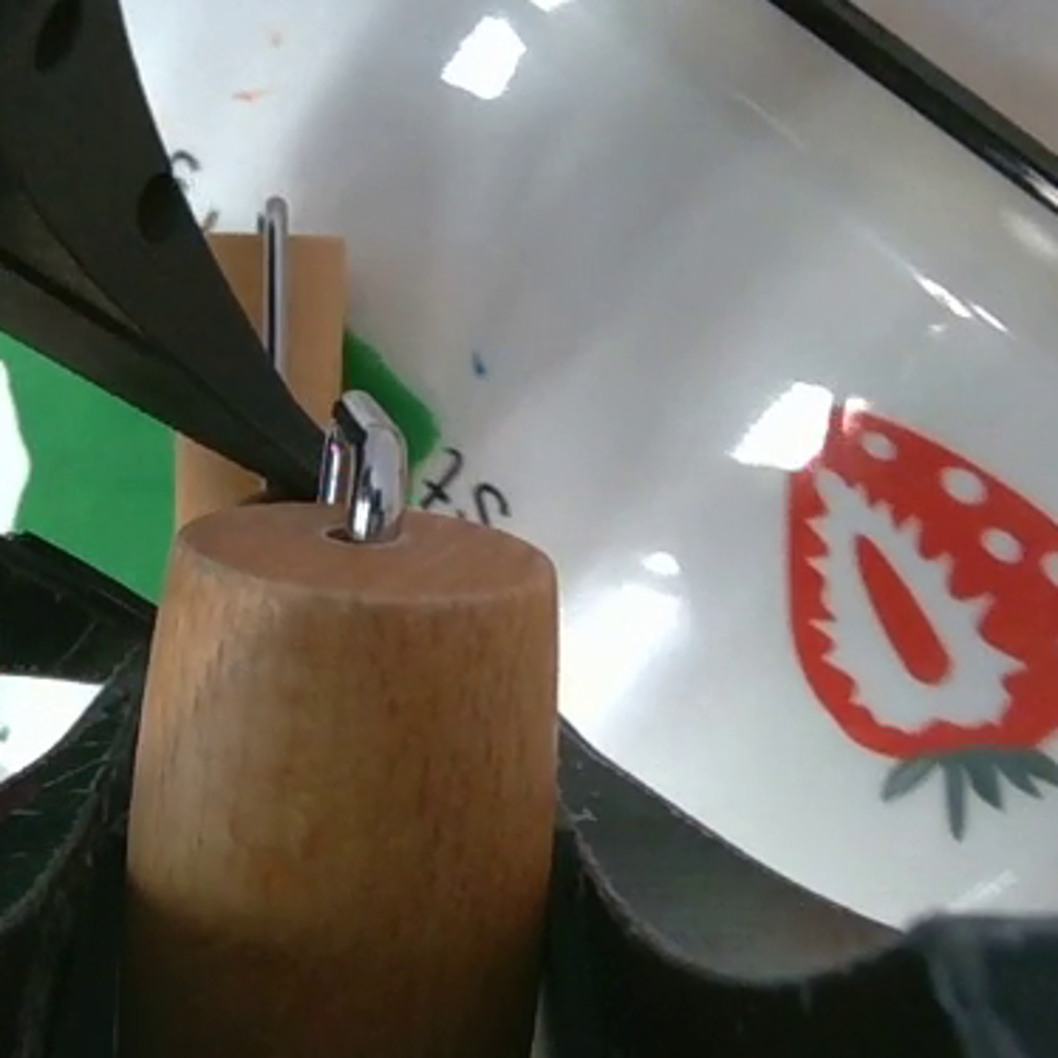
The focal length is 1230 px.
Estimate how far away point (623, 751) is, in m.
0.222
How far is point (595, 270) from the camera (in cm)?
21.7
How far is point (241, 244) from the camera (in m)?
0.203
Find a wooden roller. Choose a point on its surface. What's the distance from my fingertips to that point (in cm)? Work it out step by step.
Where the fingertips would meet: pixel (341, 672), depth ≈ 14.9 cm
Wooden roller: pixel (343, 790), depth ≈ 7.9 cm
Ahead = object depth - fingertip depth = 7.9 - 14.9 = -7.0 cm
Right of the fingertips ≈ 0.2 cm
Down from the fingertips ≈ -0.2 cm
Distance = √(ahead² + right² + down²) = √((-7.0)² + 0.2² + (-0.2)²) = 7.0 cm
